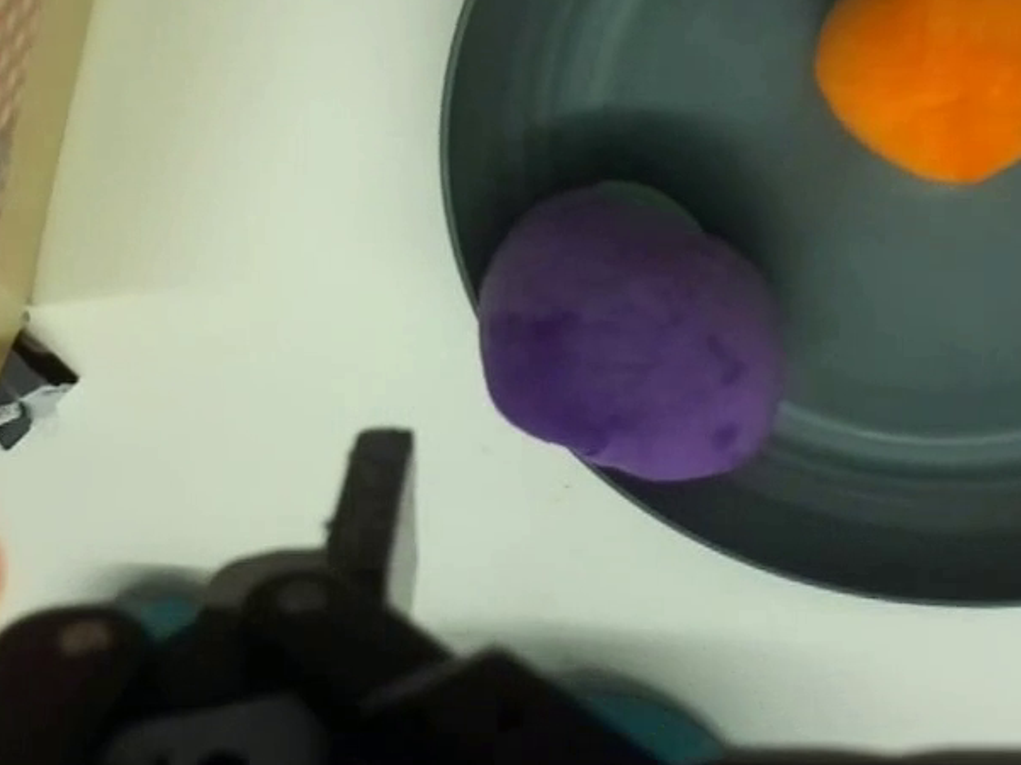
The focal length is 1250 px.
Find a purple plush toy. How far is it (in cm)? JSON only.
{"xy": [626, 305], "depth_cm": 29.7}
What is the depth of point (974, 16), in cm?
25.7
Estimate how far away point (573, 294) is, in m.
0.300
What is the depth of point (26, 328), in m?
0.433
